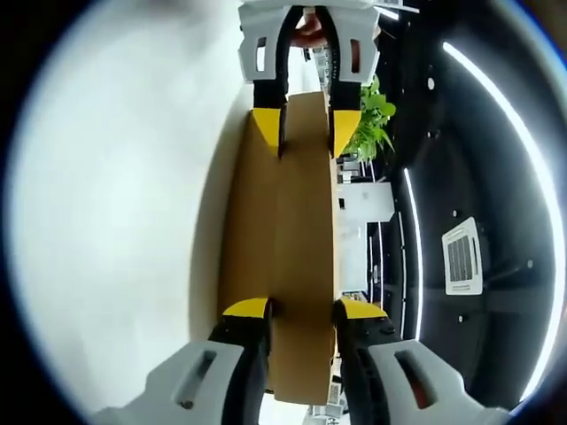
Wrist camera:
Input: please estimate depth for the green plant seen at (372, 119)
Output: Approx. 59 cm
Input: please estimate depth for the surface at (431, 273)
Output: Approx. 282 cm
Input: please estimate depth for the surface at (245, 160)
Output: Approx. 18 cm
Input: please estimate depth for the surface at (396, 268)
Output: Approx. 509 cm
Input: please estimate depth for the surface at (183, 256)
Output: Approx. 11 cm
Input: please estimate depth for the surface at (447, 211)
Output: Approx. 240 cm
